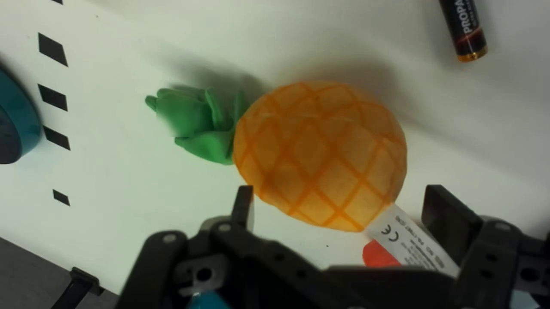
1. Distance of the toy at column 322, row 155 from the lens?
It's roughly 15 centimeters from the lens.
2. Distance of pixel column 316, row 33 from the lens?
Looks like 19 centimeters.
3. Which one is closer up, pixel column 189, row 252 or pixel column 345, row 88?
Pixel column 189, row 252 is nearer the lens.
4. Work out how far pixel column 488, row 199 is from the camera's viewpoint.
It's about 22 centimeters away.
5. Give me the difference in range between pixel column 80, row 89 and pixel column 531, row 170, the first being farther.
I'd say 7 centimeters.
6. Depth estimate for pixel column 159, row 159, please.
It's roughly 29 centimeters from the lens.
